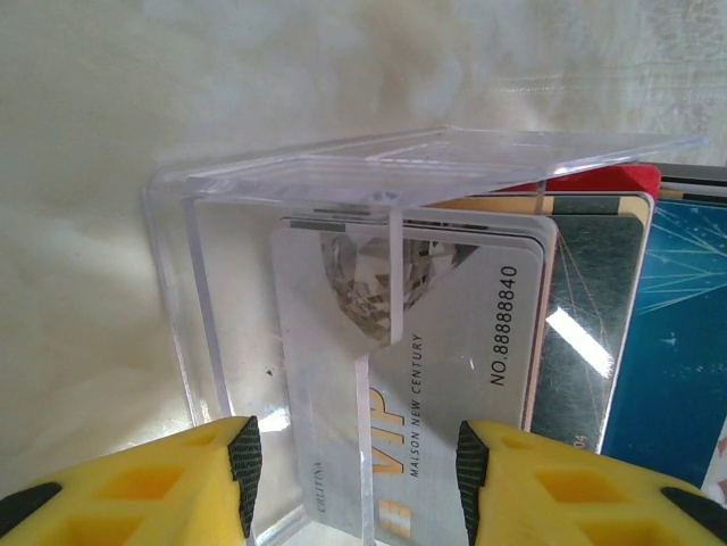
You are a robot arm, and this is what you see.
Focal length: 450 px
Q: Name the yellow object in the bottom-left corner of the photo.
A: a gripper finger
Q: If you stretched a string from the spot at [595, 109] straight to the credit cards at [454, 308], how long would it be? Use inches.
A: 7.5
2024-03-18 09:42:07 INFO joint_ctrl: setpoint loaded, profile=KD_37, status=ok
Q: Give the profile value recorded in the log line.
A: KD_37
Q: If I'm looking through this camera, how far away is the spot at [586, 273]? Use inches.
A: 3.8
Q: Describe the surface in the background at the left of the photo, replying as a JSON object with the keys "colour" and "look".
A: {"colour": "beige", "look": "mottled and slightly shiny"}
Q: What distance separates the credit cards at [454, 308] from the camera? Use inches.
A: 3.4
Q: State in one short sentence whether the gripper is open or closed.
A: The gripper is open.
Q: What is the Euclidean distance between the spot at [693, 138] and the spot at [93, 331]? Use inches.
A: 17.7
